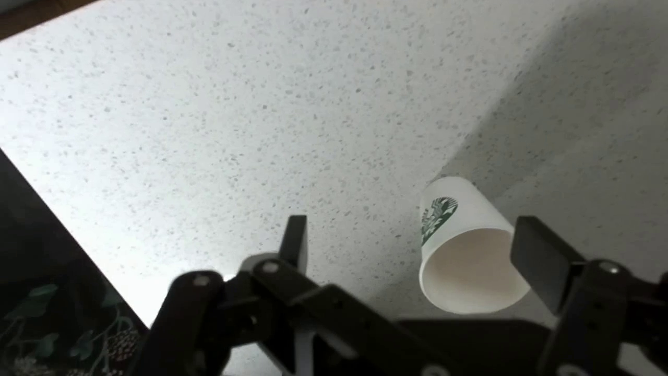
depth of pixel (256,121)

31.7 centimetres

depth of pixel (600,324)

8.5 centimetres

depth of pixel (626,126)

31.3 centimetres

